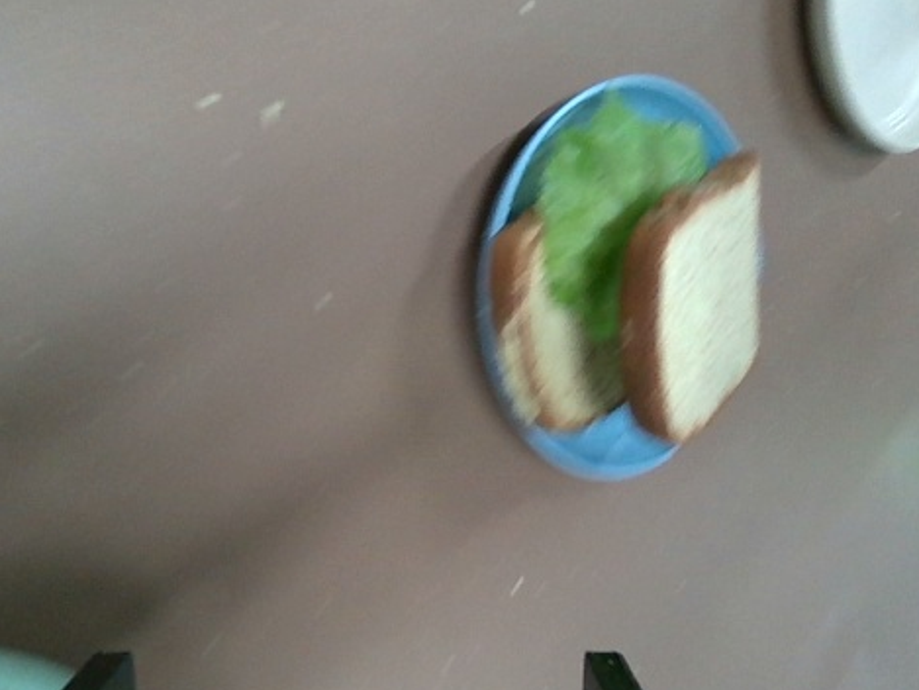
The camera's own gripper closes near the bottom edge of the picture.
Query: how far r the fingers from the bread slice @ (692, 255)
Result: Approx. 23.7 cm.
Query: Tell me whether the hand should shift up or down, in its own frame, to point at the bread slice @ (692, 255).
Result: Up.
